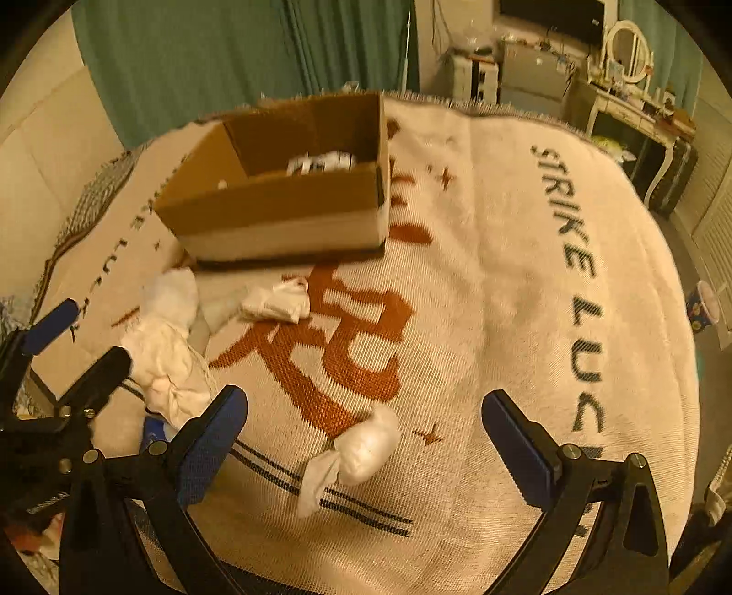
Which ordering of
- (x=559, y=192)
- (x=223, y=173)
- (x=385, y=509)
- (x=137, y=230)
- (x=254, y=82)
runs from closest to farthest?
(x=385, y=509) < (x=559, y=192) < (x=223, y=173) < (x=137, y=230) < (x=254, y=82)

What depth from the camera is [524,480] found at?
6.6 centimetres

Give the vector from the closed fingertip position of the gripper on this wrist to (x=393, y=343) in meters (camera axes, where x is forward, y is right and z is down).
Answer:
(0.087, 0.021, -0.008)

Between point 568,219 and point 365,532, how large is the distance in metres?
0.347

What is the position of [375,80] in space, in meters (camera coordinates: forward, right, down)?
(1.594, 0.075, -1.677)

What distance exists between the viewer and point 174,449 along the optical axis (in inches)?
2.38

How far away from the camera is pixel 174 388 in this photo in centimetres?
16.7

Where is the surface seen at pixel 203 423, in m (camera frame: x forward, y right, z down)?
(0.075, -0.052, 0.037)

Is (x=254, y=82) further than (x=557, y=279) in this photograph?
Yes

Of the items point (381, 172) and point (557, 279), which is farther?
point (557, 279)

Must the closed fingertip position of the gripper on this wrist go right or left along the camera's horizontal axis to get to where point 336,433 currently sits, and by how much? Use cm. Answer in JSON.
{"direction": "left", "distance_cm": 2.1}

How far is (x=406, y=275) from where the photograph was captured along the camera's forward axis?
256 mm

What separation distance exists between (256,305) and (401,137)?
1.066ft

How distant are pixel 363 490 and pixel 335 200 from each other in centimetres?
21.1

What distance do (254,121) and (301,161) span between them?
112 millimetres

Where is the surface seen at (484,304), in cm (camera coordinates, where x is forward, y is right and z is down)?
(22.9, 10.3, -0.2)

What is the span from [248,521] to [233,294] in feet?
0.668

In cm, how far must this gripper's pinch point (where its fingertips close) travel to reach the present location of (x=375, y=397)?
7.4

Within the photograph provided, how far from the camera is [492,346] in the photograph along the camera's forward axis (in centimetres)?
20.7

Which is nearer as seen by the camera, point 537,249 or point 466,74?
point 537,249

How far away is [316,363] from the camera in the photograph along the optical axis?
20.5 centimetres

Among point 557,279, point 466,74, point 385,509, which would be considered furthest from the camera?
point 466,74

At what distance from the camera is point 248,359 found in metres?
0.214

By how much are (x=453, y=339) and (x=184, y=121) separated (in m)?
1.470

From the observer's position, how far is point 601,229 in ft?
0.759

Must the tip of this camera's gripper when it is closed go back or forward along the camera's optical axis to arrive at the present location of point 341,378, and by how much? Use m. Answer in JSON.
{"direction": "forward", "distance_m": 0.071}

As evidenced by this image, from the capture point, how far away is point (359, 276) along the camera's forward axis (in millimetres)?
259
